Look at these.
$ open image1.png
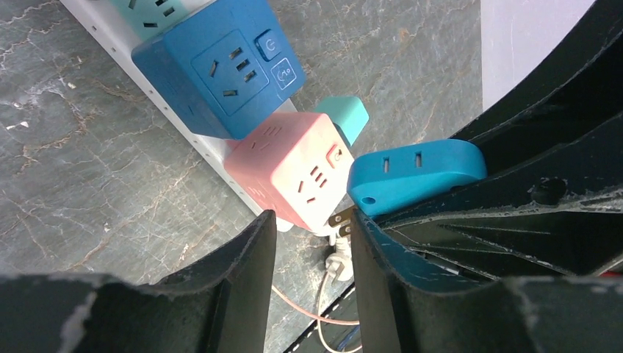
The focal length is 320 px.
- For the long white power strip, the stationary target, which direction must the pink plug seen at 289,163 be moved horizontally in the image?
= left
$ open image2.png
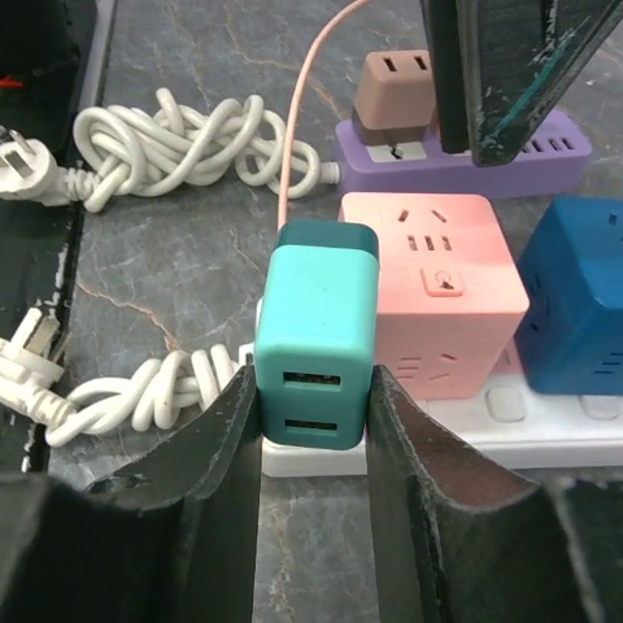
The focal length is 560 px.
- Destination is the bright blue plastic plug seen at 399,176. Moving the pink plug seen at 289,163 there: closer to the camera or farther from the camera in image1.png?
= closer
